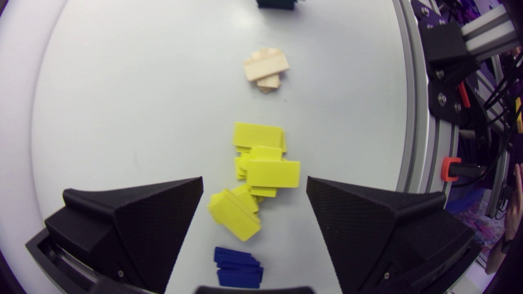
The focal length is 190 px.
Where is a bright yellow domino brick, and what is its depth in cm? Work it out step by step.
Location: (271, 174)
Edges: (248, 173), (299, 174)
Size in pixels = √((299 - 248)² + (174 - 173)²) = 51 px
Real size ≈ 4.2 cm
Depth = focal length × real size / size in pixels = 190 × 4.2 / 51 = 15.6 cm
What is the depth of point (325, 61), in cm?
17.2
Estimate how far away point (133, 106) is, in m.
0.193
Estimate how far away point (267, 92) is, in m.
0.177
